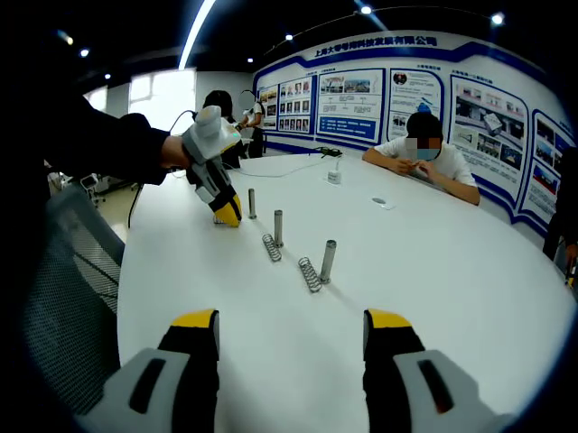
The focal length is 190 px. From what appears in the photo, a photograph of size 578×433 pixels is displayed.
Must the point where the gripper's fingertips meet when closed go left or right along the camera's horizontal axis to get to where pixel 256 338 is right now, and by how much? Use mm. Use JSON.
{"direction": "left", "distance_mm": 38}

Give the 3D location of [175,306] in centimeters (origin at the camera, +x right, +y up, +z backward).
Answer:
(-13.1, -9.4, -17.1)

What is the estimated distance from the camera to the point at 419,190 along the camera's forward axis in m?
0.64

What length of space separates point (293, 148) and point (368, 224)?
3368 millimetres

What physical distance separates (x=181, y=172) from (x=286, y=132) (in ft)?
10.38

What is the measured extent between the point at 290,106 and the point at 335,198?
3.37 metres

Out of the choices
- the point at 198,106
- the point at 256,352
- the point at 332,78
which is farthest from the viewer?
the point at 198,106

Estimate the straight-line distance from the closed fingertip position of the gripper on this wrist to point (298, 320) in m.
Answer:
0.06

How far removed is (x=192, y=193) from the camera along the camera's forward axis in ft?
1.56

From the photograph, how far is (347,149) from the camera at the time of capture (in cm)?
245.1

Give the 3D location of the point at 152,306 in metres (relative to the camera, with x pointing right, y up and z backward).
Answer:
(-0.163, -0.097, -0.162)

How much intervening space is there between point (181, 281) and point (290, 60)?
4001 millimetres

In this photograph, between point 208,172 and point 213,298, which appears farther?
point 208,172

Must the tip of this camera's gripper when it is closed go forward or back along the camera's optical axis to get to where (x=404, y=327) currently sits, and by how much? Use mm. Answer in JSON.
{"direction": "back", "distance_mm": 49}

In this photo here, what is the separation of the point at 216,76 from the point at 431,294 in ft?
17.30

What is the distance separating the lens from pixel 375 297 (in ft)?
0.66

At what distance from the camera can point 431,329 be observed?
0.15 metres

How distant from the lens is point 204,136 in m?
0.23

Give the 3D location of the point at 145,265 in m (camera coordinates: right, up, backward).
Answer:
(-0.217, -0.064, -0.218)

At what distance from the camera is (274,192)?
0.49m

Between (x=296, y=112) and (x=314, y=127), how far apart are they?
0.56m

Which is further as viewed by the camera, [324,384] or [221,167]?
[221,167]

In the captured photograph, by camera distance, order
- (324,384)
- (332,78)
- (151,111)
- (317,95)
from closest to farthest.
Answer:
(324,384), (332,78), (317,95), (151,111)

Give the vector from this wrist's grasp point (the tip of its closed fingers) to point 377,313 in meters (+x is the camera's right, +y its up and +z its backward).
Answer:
(0.046, 0.009, 0.031)

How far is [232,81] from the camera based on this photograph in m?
3.69

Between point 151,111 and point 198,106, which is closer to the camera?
point 151,111

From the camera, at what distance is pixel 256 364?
0.13m
